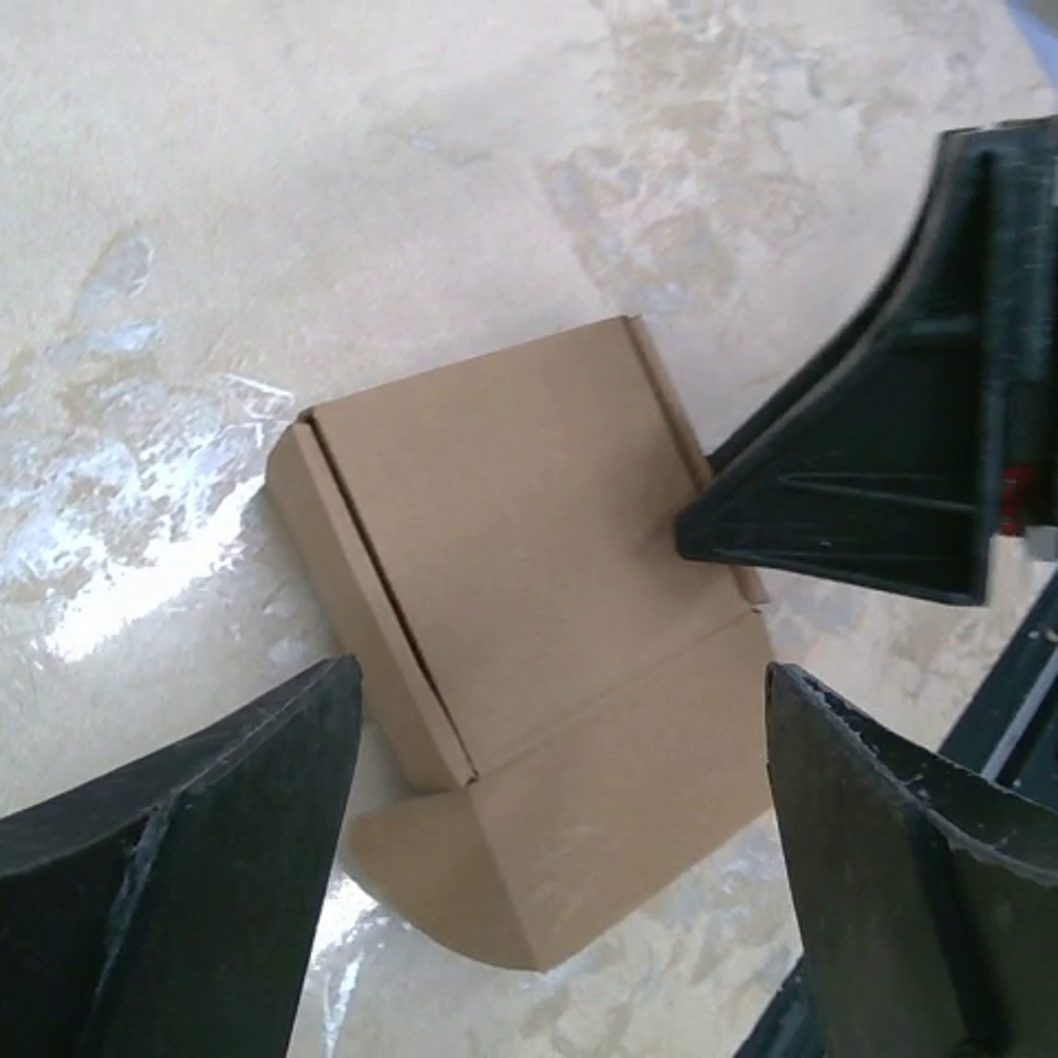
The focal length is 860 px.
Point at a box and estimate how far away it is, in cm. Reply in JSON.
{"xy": [565, 673], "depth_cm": 23.3}
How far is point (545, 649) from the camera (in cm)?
23.1
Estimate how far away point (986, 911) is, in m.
0.065
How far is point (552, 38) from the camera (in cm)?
35.4
